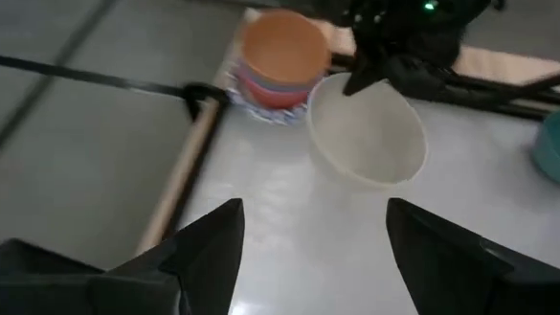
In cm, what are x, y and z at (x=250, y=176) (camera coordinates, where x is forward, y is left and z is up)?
(54.3, 5.1, -3.4)

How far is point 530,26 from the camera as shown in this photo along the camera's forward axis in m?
2.102

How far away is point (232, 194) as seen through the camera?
0.523 metres

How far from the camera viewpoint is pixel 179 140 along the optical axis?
5.289 ft

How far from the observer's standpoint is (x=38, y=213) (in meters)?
1.419

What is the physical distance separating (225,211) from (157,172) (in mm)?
1536

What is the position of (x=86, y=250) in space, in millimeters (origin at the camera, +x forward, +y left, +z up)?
(1330, 826, -398)

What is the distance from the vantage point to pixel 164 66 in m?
1.892

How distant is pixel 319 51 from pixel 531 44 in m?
2.275

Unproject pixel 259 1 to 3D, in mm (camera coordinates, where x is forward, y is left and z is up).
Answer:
(2092, 135, 1051)

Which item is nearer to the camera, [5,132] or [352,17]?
[352,17]

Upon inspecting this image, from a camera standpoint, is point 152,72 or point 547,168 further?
point 152,72

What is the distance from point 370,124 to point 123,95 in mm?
1731

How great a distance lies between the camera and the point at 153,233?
18.66 inches

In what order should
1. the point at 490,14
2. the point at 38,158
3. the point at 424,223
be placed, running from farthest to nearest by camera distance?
the point at 490,14 → the point at 38,158 → the point at 424,223

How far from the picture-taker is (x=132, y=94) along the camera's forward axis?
178.2 cm

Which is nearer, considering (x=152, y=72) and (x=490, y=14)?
(x=152, y=72)

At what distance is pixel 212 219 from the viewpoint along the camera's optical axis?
0.287 ft

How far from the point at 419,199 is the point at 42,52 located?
2361 mm

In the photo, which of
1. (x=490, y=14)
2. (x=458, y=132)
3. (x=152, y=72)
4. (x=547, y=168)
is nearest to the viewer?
(x=547, y=168)

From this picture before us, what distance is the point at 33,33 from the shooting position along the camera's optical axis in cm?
204.9

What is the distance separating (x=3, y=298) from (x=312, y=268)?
457 millimetres

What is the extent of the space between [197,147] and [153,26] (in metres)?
1.887
